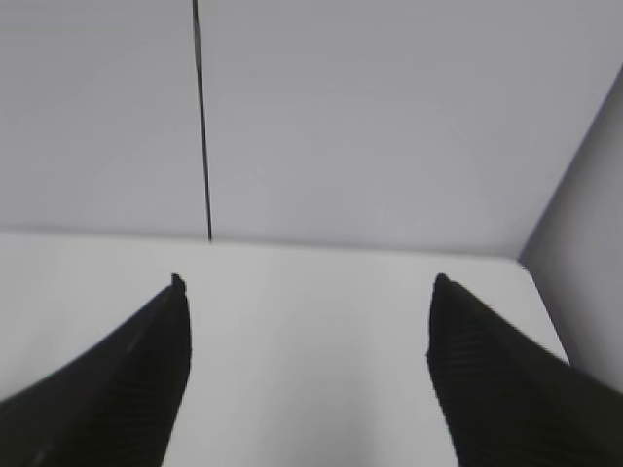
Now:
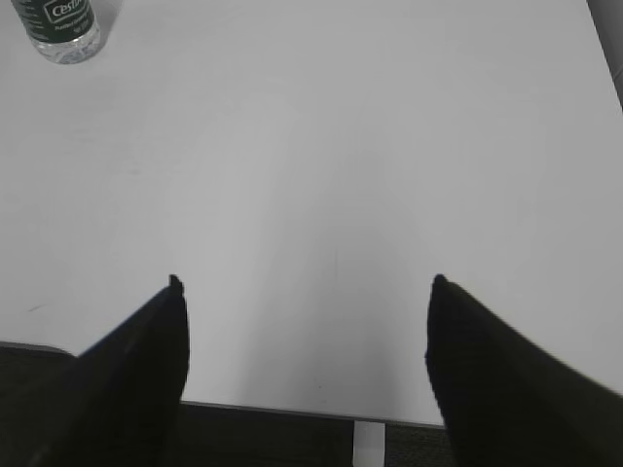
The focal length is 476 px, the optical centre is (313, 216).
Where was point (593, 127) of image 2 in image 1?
out of view
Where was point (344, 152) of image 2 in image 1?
out of view
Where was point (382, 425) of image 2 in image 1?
out of view
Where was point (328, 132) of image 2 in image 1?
out of view
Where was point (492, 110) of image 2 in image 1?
out of view
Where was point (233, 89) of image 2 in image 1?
out of view
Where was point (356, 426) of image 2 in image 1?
out of view
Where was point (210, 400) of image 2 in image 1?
out of view
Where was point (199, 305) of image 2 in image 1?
out of view
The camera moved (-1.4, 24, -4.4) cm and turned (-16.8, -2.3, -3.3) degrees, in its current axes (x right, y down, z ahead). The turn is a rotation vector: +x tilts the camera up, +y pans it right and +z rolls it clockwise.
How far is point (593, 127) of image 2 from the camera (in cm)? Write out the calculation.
Match in image 1: out of view, so can't triangulate
Estimated depth ≈ 44.6 cm
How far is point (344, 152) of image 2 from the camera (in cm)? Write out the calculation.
Match in image 1: out of view, so can't triangulate
Estimated depth ≈ 40.7 cm
